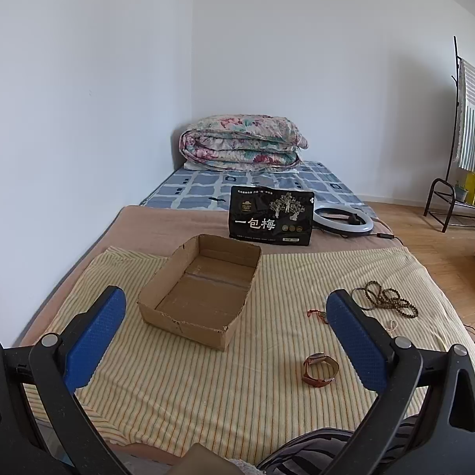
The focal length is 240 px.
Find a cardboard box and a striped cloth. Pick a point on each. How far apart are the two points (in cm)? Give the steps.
Cardboard box: at (195, 298), depth ≈ 47.0 cm
Striped cloth: at (167, 392), depth ≈ 28.8 cm
Gap across the image ≈ 10.3 cm
Depth gap = 47.0 - 28.8 = 18.2 cm
Total distance = sqrt(gap across the image^2 + depth gap^2) = sqrt(10.3^2 + 18.2^2) = 20.9 cm
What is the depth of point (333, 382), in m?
0.292
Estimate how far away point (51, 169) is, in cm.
44.7
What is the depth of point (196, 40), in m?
1.457
